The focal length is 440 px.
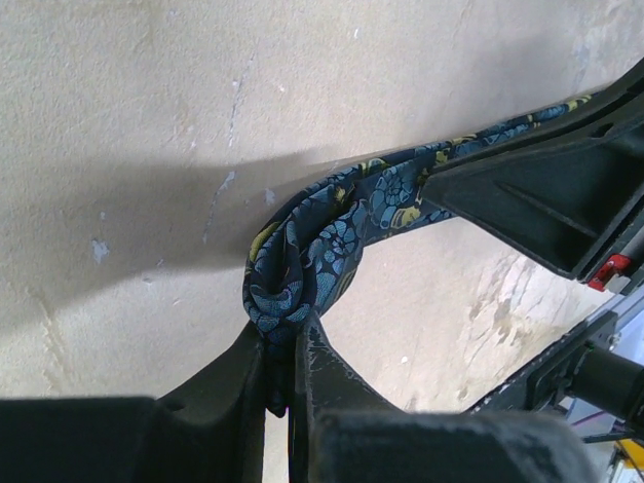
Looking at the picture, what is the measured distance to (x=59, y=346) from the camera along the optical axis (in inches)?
6.01

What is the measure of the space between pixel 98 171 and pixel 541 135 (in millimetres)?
189

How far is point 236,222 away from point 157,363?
6.6 cm

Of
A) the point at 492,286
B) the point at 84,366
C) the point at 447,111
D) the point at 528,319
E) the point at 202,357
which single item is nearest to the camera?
the point at 84,366

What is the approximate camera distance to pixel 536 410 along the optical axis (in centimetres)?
45.4

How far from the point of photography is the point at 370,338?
26.6 centimetres

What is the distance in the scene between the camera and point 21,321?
0.468 feet

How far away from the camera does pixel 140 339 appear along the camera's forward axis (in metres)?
0.171

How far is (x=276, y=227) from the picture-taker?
15.7cm

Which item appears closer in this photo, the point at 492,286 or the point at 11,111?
the point at 11,111

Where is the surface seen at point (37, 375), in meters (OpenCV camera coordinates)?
(-0.100, 0.047, 0.151)

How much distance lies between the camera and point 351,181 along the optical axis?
196mm

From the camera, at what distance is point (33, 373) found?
0.149 metres

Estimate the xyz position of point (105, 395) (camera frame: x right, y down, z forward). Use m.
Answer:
(-0.087, 0.062, 0.174)

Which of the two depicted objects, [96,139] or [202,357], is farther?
[202,357]

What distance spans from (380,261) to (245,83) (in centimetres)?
12.6

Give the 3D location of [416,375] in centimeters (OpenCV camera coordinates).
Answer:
(6.7, 9.5, 31.4)

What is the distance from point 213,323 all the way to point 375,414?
0.547 ft

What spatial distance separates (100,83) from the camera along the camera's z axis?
13.8 cm

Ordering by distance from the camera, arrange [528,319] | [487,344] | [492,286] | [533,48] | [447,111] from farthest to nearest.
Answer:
[528,319]
[487,344]
[492,286]
[533,48]
[447,111]

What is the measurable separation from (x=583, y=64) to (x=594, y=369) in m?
0.321

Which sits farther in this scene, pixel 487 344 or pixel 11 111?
pixel 487 344

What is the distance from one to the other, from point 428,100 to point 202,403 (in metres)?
0.207
